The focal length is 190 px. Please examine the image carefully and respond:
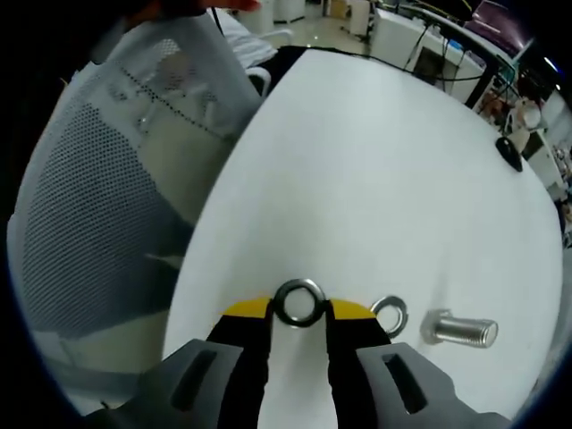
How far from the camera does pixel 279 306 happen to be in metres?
0.12

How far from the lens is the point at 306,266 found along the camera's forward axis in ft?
0.42

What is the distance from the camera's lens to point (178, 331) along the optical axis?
0.11 metres

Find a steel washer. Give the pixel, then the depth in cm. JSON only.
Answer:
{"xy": [299, 303], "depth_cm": 11.9}

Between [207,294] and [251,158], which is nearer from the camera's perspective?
[207,294]

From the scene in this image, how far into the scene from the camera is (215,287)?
124 mm

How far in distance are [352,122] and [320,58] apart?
0.18 m

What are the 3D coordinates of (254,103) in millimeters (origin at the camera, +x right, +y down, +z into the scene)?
(-49, -147, 208)

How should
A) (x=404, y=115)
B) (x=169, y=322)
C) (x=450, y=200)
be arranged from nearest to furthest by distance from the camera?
1. (x=169, y=322)
2. (x=450, y=200)
3. (x=404, y=115)

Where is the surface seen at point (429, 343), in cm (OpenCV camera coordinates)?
(10.7, 9.9, 9.4)

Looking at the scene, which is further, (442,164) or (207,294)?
(442,164)

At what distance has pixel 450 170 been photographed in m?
0.15

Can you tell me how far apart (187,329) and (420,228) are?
20.7 centimetres

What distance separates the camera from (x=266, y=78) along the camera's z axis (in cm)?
39.4

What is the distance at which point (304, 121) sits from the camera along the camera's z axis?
173 mm

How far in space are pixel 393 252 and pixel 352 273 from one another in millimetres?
37

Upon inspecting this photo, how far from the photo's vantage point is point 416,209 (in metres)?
0.14

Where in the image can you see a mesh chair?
[117, 206]

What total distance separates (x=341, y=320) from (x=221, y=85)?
0.24 m
